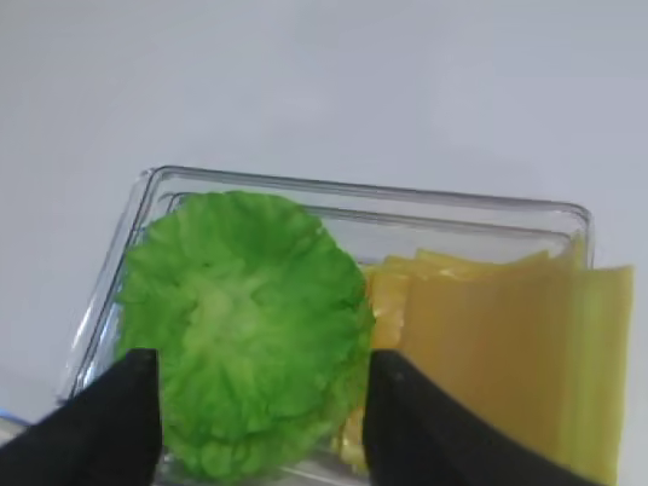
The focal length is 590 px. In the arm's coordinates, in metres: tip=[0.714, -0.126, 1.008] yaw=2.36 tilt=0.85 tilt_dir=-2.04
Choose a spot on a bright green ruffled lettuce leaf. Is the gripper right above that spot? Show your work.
Bright green ruffled lettuce leaf: at (246, 296)
Going straight down, the gripper lands at: (383, 470)
Error right in the image ≈ -0.051 m
Error up in the image ≈ 0.074 m
Image right, in the arm's axes = (cos(yaw), sin(yaw)) = (cos(2.36), sin(2.36)) = (-0.710, 0.704)
Image up, in the arm's axes = (-sin(yaw), cos(yaw)) = (-0.704, -0.710)
Move = error right × image right + error up × image up = -0.051 × (-0.710, 0.704) + 0.074 × (-0.704, -0.710) = (-0.016, -0.088) m
Target = tip + move = (0.714, -0.126) + (-0.016, -0.088) = (0.698, -0.214) m
Length of the move = √((-0.016)² + (-0.088)²) = 0.089 m
Lined up (within 0.02 m)? 0.089 ≥ 0.02, so no
